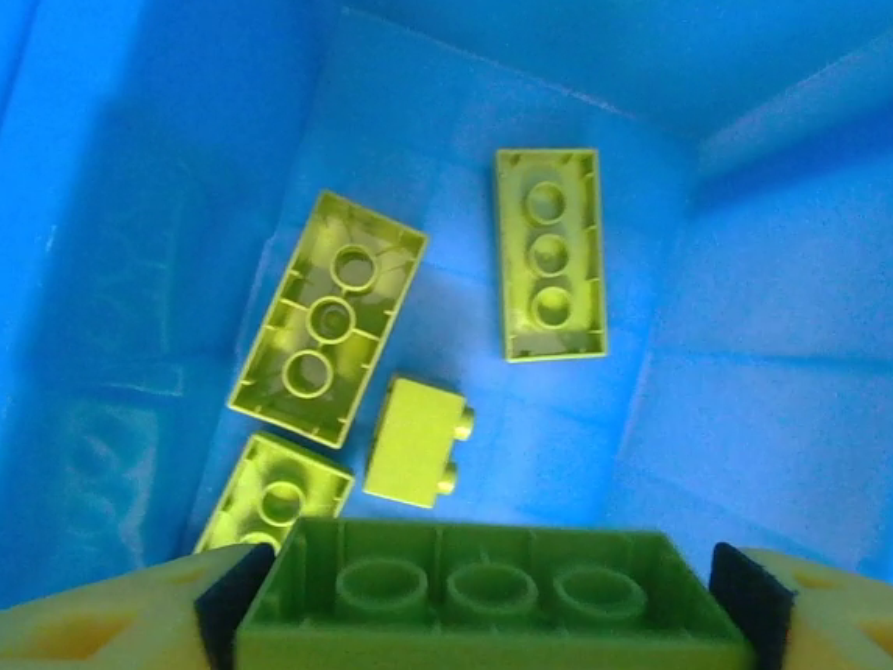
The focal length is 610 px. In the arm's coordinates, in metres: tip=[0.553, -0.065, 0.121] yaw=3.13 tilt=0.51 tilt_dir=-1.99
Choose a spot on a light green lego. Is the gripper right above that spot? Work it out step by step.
Light green lego: at (487, 624)
Going straight down, the gripper lands at: (494, 577)
Error right in the image ≈ -0.005 m
Error up in the image ≈ 0.002 m
Image right, in the arm's axes = (cos(yaw), sin(yaw)) = (cos(3.13), sin(3.13)) = (-1.000, 0.012)
Image up, in the arm's axes = (-sin(yaw), cos(yaw)) = (-0.012, -1.000)
Move = error right × image right + error up × image up = -0.005 × (-1.000, 0.012) + 0.002 × (-0.012, -1.000) = (0.005, -0.002) m
New position = tip + move = (0.553, -0.065) + (0.005, -0.002) = (0.558, -0.067) m
Distance to move = √(0.005² + (-0.002)²) = 0.005 m
Lined up (within 0.02 m)? 0.005 < 0.02, so yes
